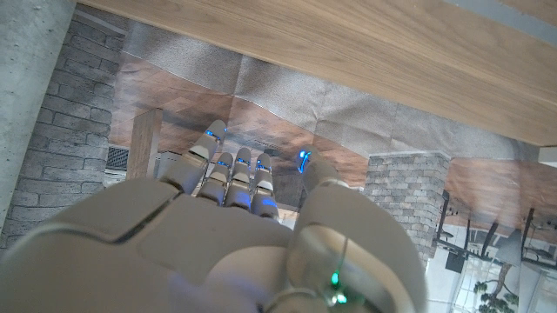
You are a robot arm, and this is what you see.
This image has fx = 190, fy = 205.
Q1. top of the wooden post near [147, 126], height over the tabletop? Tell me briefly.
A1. Its top is 0.289 m up.

